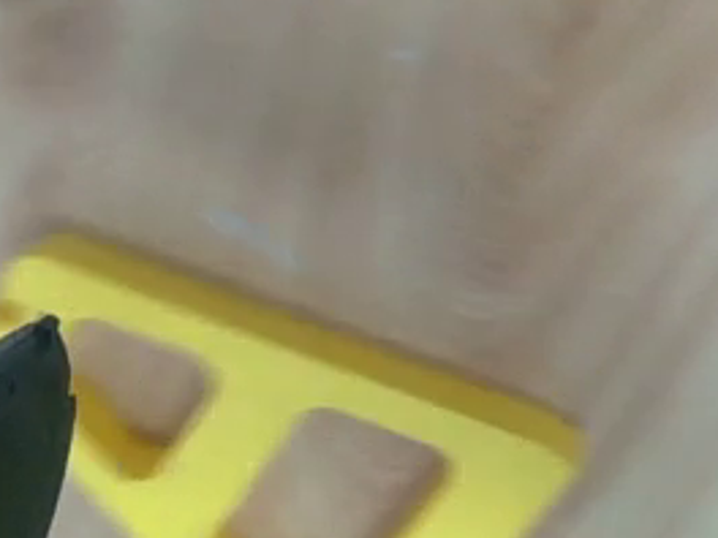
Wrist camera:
Prompt: Please estimate how far the spot at 365,444 lies from the spot at 77,357. Report lengths in centimetres. Leave out the unit.
Response: 7.1

Prompt: Distance of the spot at 229,455 from camera < 60 cm? Yes or no?
Response: Yes

Prompt: Note to self: check how much farther the spot at 322,316 is from the camera than the spot at 1,501. Report lengths in centimetres. Leave out the unit.
Response: 13.7

Prompt: Which has the larger distance to the camera, the spot at 447,25 or the spot at 77,357?
Response: spot at 77,357

Prompt: What's the depth to the spot at 365,444? Report lengths in centimetres. Leave out the unit.
Response: 27.2

Prompt: Find out if the spot at 237,283 is farther than 60 cm from the camera
Yes or no?
Response: No

Prompt: How far is the spot at 1,501 located from the spot at 229,455? Report lengths in centimetres. Leave out the unit.
Response: 13.9

